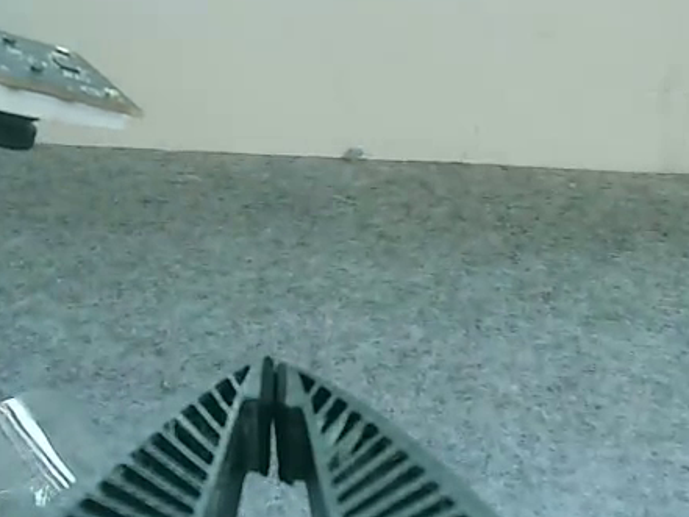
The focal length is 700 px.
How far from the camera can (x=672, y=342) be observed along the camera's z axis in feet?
1.057

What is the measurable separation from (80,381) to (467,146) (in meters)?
0.278

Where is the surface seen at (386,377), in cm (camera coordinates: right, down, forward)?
(1.7, 4.9, 29.3)

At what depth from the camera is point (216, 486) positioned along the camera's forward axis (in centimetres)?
9.9

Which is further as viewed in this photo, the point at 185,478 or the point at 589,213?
the point at 589,213

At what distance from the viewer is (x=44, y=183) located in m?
0.407

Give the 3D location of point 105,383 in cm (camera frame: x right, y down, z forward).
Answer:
(-9.6, 5.0, 28.1)

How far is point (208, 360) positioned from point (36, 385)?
68 mm

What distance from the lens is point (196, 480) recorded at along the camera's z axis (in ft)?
0.322

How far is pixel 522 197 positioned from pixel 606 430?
0.177 metres

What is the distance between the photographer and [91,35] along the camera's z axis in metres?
0.407

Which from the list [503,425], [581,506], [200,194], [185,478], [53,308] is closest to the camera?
[185,478]

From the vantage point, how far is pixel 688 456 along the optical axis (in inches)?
10.59

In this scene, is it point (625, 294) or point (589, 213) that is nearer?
point (625, 294)

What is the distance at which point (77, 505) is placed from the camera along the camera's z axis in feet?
0.290

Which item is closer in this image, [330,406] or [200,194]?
[330,406]

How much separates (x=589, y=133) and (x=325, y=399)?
1.230ft

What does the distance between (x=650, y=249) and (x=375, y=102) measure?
178mm

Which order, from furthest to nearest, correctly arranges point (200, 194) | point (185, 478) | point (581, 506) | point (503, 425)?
point (200, 194) > point (503, 425) > point (581, 506) > point (185, 478)

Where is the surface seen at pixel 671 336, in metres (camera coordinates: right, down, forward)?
(0.148, 0.035, 0.325)

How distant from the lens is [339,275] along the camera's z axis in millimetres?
349

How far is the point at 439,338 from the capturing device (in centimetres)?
31.5

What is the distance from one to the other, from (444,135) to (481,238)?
0.303 feet
